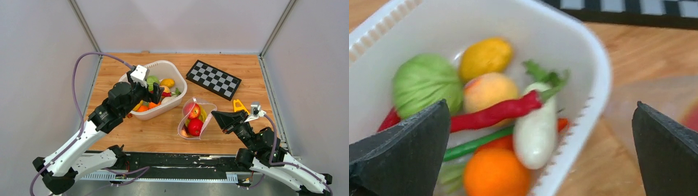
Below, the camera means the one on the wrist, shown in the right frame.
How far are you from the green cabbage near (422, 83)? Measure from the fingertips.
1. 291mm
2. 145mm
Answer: 1. 291mm
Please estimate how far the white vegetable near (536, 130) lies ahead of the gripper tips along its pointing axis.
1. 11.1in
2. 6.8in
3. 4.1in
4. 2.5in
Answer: 3. 4.1in
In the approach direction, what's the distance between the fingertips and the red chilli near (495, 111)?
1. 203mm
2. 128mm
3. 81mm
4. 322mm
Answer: 2. 128mm
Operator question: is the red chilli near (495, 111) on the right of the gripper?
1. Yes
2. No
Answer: 2. No
